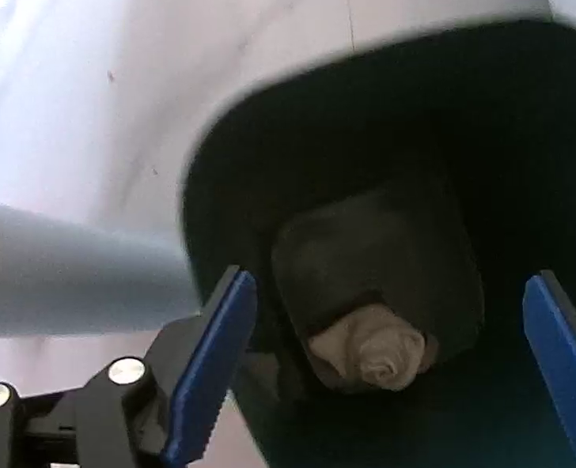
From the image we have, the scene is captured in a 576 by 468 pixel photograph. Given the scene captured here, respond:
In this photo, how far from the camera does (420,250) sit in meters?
0.440

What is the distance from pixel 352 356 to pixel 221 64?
314 mm

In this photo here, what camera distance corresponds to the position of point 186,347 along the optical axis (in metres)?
0.092

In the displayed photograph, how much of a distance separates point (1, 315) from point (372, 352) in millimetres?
291

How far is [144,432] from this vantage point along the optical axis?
0.074 meters

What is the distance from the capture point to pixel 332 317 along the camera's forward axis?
437mm

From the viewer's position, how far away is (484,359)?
0.396 meters

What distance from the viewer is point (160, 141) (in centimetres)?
47.5

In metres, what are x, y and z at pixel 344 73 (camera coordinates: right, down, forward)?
(0.024, -0.070, 0.203)

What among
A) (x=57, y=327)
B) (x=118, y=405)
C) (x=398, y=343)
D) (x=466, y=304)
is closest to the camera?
(x=118, y=405)

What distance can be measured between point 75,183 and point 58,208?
0.103 feet

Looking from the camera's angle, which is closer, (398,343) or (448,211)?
(398,343)

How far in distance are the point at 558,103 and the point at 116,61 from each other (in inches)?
17.28

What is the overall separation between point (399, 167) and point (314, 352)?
0.185 meters

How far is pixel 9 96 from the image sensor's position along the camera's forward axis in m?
0.481

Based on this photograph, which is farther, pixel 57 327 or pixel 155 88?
pixel 155 88

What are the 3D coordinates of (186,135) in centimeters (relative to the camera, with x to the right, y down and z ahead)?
(-10.4, -9.5, 47.5)

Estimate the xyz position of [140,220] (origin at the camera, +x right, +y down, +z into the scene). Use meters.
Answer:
(-0.147, -0.010, 0.467)

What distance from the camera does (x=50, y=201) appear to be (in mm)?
469

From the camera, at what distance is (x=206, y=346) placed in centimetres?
9.3

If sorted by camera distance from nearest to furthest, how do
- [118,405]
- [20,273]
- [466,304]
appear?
[118,405]
[20,273]
[466,304]

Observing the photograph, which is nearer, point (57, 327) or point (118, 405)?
point (118, 405)

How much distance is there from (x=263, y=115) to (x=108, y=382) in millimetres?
153
